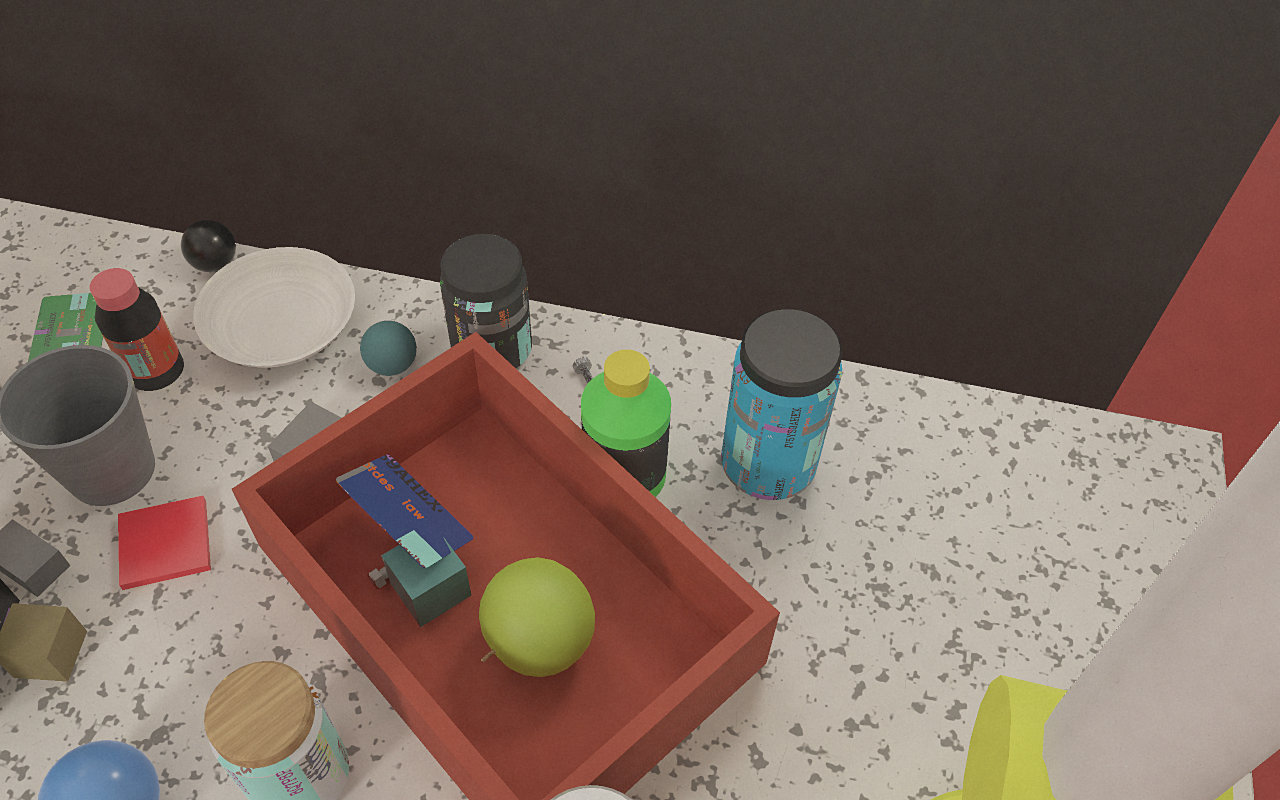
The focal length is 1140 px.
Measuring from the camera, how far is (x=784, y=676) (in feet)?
2.469

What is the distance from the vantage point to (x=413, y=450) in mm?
844

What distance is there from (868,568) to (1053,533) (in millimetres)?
140

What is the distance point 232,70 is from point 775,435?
0.721m

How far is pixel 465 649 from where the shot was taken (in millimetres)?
756

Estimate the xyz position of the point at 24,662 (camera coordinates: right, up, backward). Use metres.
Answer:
(-0.386, -0.165, -0.718)

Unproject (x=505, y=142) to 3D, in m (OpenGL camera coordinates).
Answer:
(-0.134, 0.256, -1.137)

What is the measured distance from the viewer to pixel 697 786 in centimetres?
70.8

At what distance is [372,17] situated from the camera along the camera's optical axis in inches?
41.47

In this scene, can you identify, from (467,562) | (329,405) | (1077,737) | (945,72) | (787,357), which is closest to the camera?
(1077,737)

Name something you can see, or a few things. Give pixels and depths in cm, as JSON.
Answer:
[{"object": "bottle", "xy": [135, 329], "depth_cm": 82.8}, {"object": "cube", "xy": [427, 583], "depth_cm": 74.0}]

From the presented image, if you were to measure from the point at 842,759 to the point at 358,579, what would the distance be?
34.3cm

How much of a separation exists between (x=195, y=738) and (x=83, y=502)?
8.24 inches

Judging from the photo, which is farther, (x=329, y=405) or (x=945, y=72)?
(x=945, y=72)

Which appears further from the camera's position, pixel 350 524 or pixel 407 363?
pixel 407 363

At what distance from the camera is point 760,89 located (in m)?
1.017

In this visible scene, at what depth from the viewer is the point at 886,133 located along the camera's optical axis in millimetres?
1023

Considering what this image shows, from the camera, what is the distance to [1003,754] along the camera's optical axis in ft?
1.615
